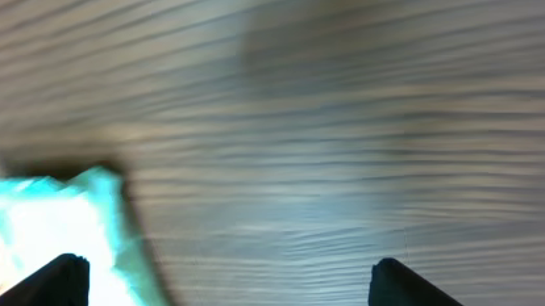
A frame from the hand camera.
Question: i need the depth for point (299,156)
(in millimeters)
Answer: Around 202 mm

Question: Checking: how far is point (141,167) from my camera right now? (in millimeters)
Answer: Around 215 mm

Question: Depth estimate for point (508,38), please. (in millimeters)
Answer: Around 169 mm

Question: What's the depth of point (432,269) in this frame? (in millimeters)
Answer: Around 222 mm

Question: What's the depth to point (25,205)? (in millimeters)
Answer: Around 198 mm

Question: Who's farther from the camera here, point (241,277) or point (87,233)?
Answer: Point (241,277)

Question: Estimate the true distance between point (432,269) and point (25,205). (in millimeters)
Answer: Around 201 mm

